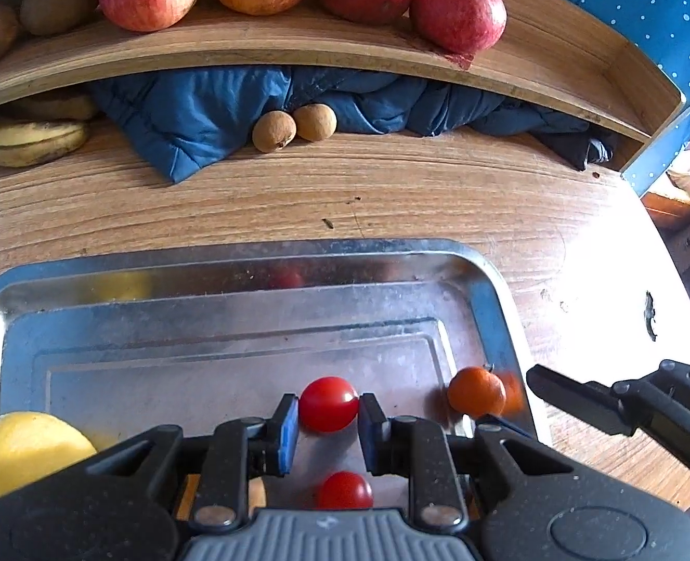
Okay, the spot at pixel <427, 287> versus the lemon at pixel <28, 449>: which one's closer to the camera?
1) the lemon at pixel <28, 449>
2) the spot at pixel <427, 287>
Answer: 1
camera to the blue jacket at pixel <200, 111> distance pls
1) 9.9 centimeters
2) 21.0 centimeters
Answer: 2
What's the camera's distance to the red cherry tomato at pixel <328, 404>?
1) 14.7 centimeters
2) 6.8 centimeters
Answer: 1
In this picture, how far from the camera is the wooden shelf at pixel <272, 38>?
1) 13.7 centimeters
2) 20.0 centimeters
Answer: 2
